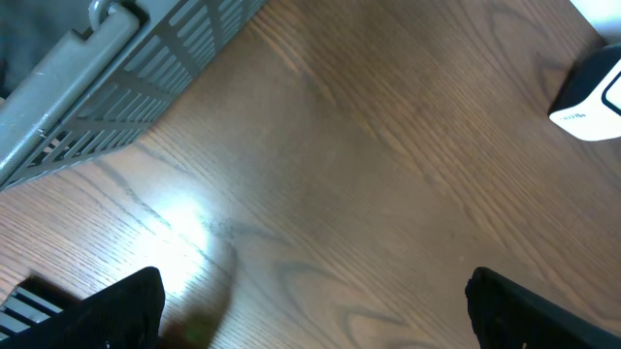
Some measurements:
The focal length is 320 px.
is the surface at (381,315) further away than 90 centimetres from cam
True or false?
false
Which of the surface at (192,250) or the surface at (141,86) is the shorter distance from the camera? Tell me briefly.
Closer: the surface at (141,86)
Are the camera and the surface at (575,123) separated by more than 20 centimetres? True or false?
true
